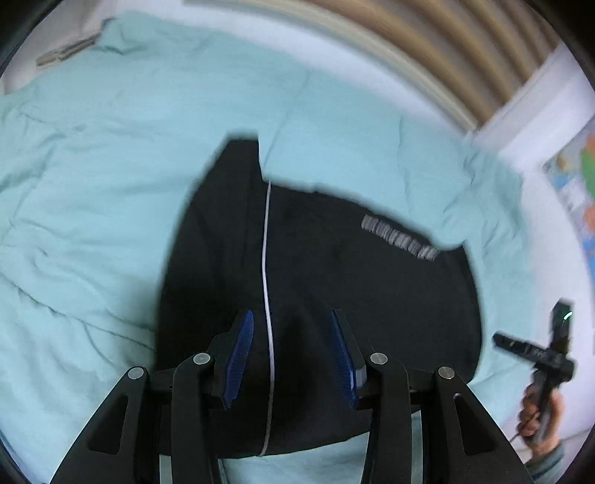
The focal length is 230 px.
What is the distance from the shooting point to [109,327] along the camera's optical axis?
164mm

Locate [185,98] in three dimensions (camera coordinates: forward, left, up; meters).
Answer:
(0.339, 0.213, 0.302)

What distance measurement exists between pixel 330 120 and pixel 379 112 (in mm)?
241

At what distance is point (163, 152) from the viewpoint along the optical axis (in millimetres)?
274

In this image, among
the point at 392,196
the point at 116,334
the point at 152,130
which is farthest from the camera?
the point at 392,196

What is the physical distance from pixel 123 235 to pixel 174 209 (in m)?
0.07

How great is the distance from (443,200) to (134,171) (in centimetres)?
78.3

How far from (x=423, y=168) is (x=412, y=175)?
8.6cm

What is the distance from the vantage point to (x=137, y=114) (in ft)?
0.91

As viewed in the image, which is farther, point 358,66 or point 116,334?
point 358,66

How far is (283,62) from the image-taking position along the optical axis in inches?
20.84

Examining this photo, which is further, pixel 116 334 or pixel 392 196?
pixel 392 196

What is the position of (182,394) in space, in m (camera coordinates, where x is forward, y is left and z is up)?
(0.052, 0.033, -0.043)

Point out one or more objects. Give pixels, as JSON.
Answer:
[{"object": "slatted wooden headboard", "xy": [427, 40]}, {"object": "black garment", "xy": [334, 290]}, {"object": "light teal bedspread", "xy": [93, 185]}, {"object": "coloured wall map", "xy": [576, 178]}]

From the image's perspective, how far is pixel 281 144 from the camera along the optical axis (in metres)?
0.42

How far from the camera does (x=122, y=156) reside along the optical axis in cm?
23.8

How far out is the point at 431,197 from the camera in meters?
0.59

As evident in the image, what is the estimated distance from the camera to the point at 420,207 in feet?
1.81
